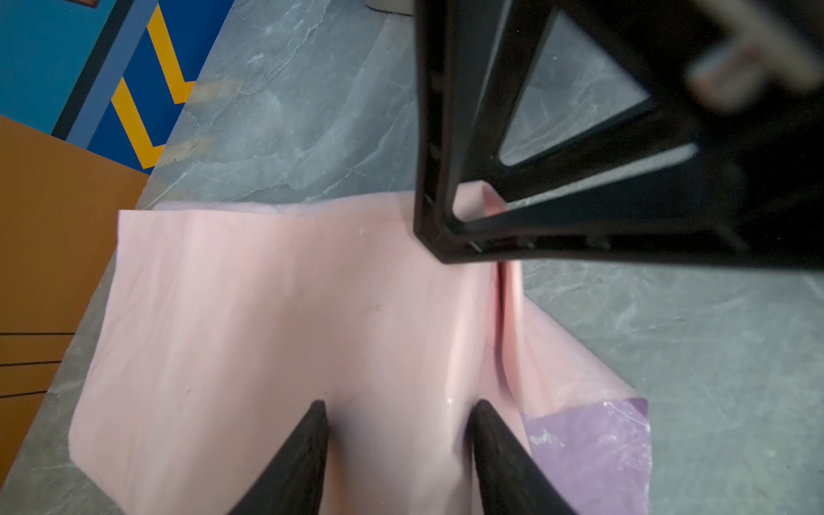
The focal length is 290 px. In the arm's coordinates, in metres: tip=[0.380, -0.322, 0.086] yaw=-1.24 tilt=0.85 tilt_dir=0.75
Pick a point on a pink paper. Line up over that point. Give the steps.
Pink paper: at (268, 312)
Where the gripper would land: (399, 420)
Error right in the image ≈ -0.053 m
Error up in the image ≈ 0.034 m
Image right, in the arm's axes = (cos(yaw), sin(yaw)) = (cos(-1.24), sin(-1.24)) = (0.325, -0.946)
Image up, in the arm's axes = (-sin(yaw), cos(yaw)) = (0.946, 0.325)
Move = error right × image right + error up × image up = -0.053 × (0.325, -0.946) + 0.034 × (0.946, 0.325) = (0.015, 0.061) m
New position = tip + move = (0.380, -0.322) + (0.015, 0.061) = (0.395, -0.261) m
Length of the move = √(0.015² + 0.061²) = 0.063 m
Already lined up (within 0.02 m)? 0.063 ≥ 0.02, so no
